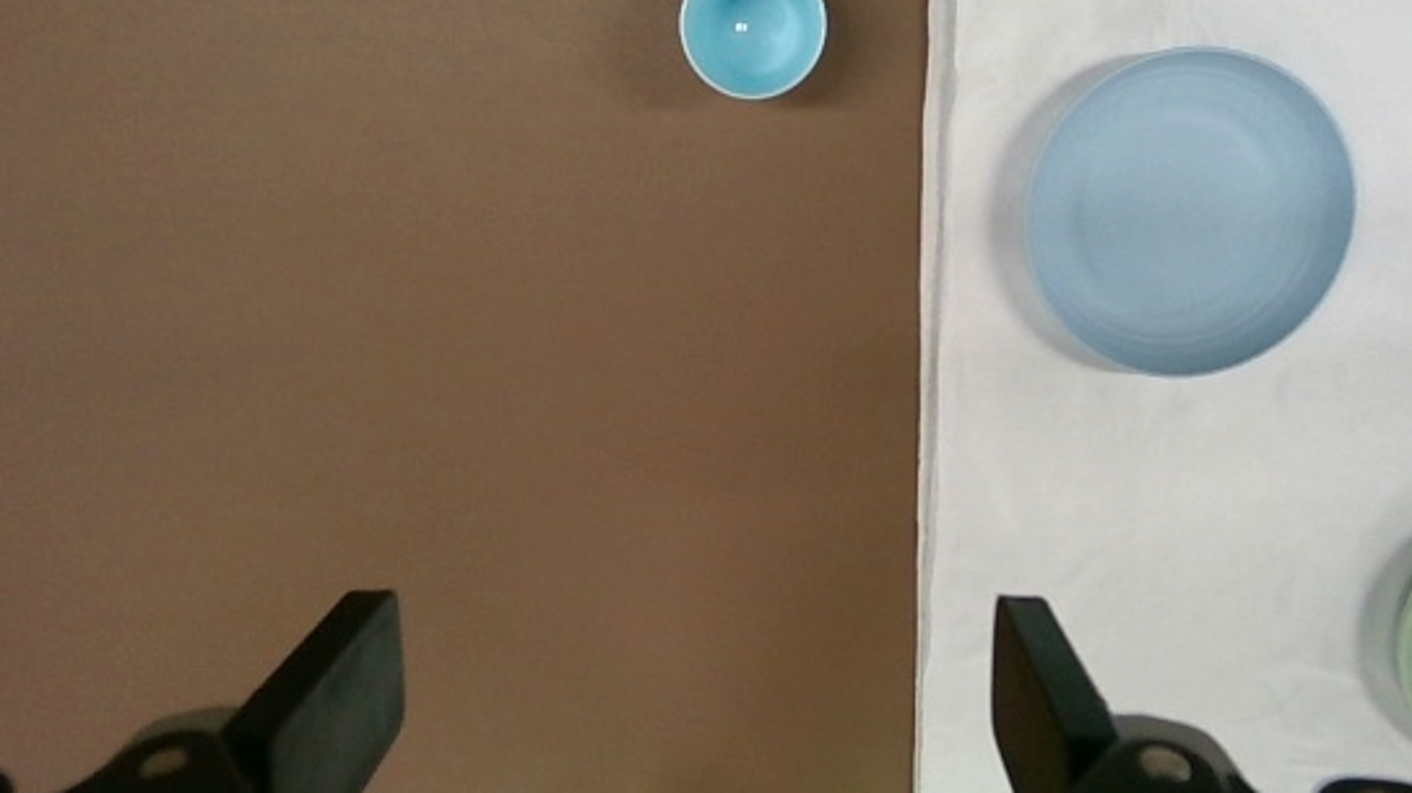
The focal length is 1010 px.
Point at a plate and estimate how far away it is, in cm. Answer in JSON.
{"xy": [1194, 178], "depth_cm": 60.9}
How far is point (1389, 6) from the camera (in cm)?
59.5
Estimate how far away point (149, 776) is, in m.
0.102
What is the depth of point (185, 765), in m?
0.104
